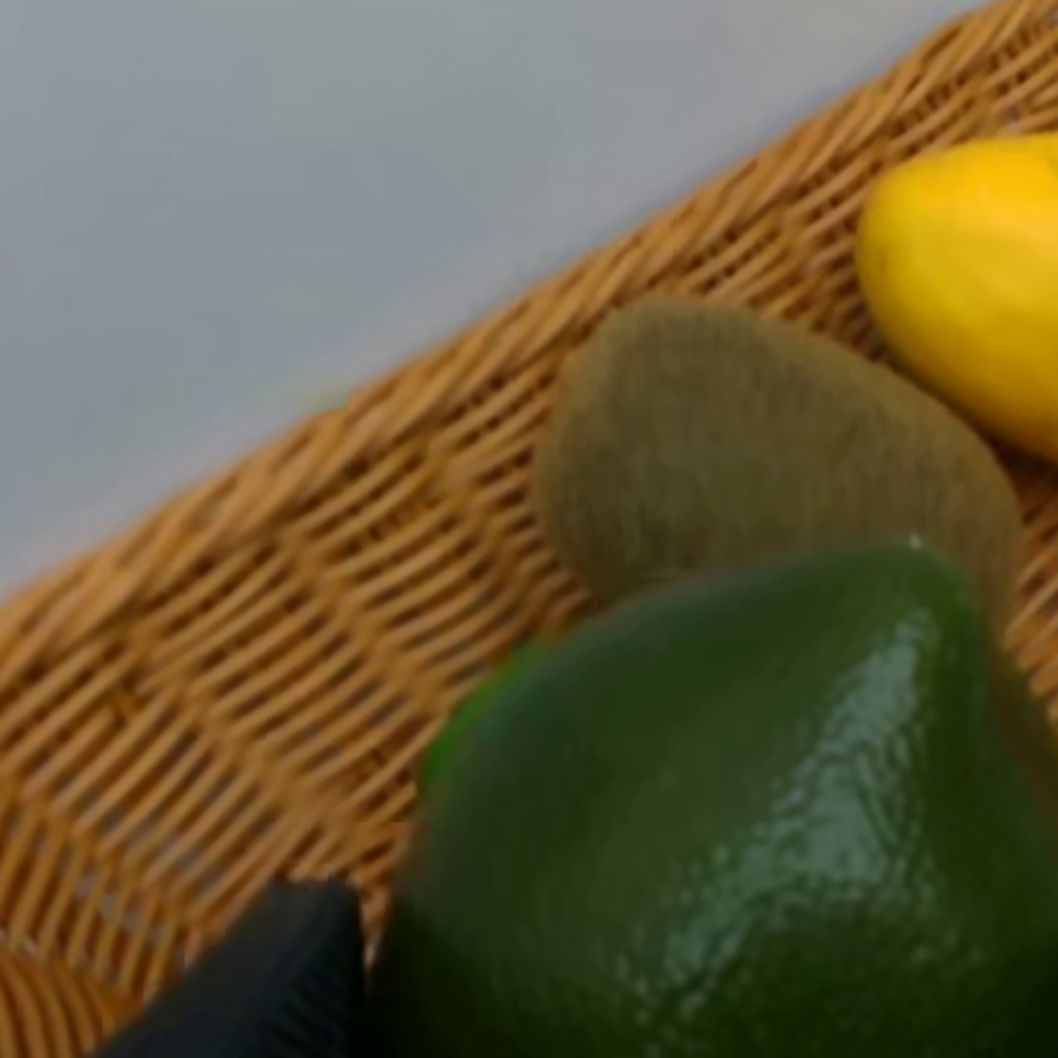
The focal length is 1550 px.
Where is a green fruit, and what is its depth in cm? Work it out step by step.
Pixel: (718, 434)
Edge pixels: (541, 441), (1001, 474)
Size in pixels = sqrt((1001 - 541)^2 + (474 - 441)^2) = 461 px
True size: about 6.5 cm
Distance from the camera = focal length * true size / size in pixels = 1550 * 6.5 / 461 = 21.9 cm
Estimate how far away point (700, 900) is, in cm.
8.9
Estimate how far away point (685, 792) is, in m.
0.091
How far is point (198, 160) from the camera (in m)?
0.202
